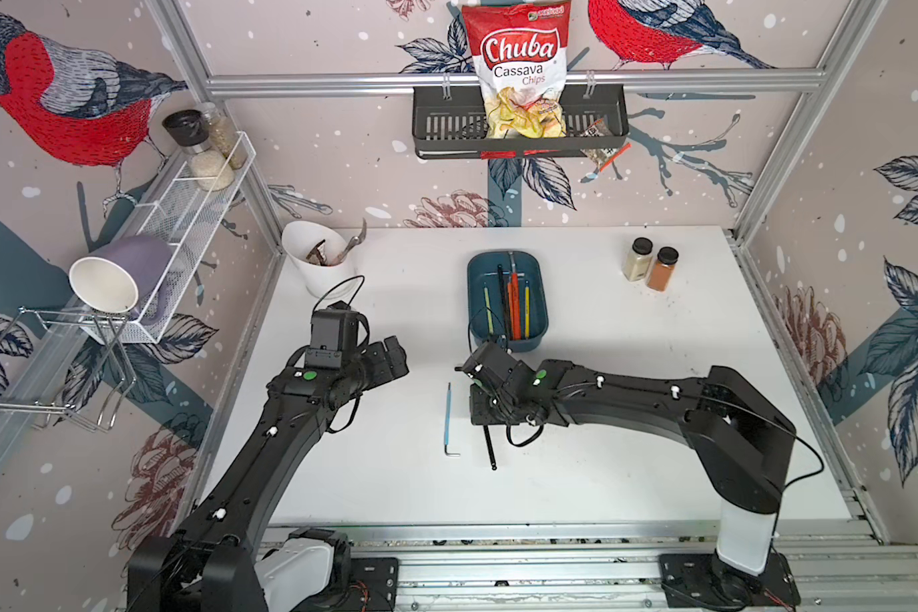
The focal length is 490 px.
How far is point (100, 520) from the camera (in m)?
0.735
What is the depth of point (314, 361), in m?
0.645
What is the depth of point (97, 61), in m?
0.724
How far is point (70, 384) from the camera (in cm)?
67.4
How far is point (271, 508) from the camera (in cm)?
48.2
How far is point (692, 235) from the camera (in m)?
1.247
